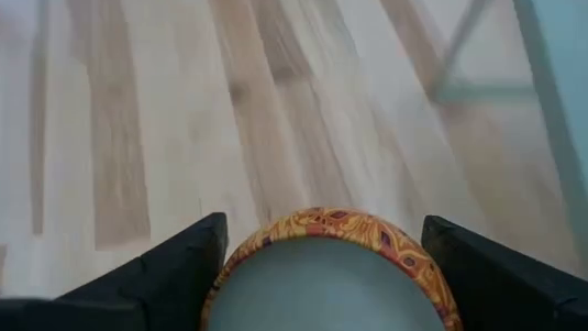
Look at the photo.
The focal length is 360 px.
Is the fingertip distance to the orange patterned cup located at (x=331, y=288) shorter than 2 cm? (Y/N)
N
